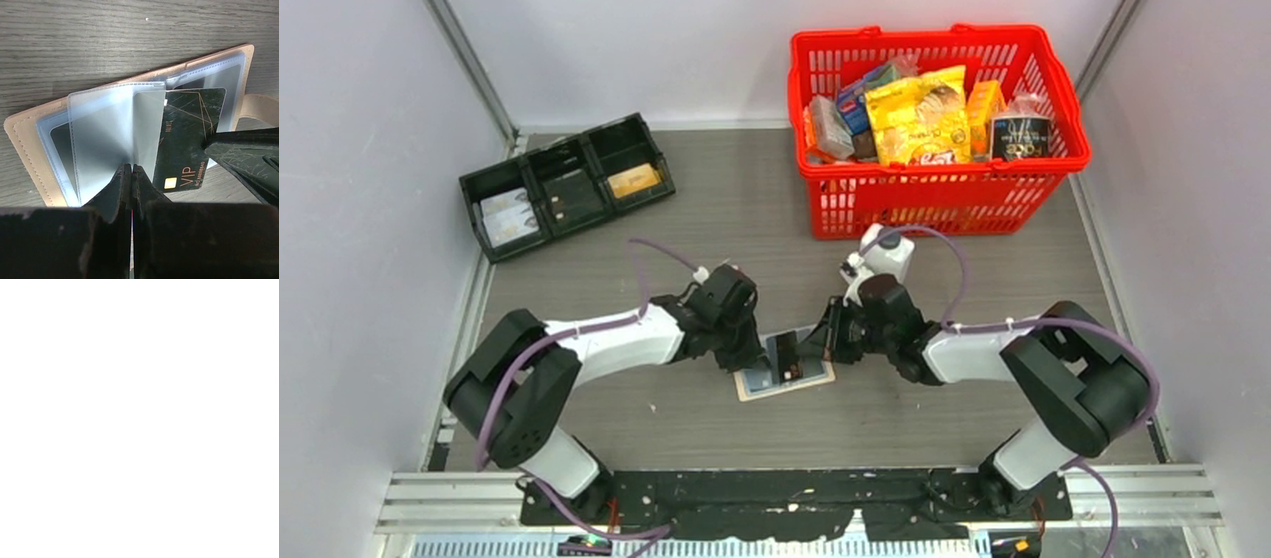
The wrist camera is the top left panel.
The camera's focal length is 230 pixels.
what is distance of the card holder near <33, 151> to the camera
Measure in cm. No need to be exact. 11 cm.
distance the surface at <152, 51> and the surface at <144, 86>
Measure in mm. 19 mm.
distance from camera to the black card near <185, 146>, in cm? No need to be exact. 15 cm.
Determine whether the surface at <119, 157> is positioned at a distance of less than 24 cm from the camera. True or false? True.
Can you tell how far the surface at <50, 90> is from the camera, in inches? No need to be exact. 4 in.
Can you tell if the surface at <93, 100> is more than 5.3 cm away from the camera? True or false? True.
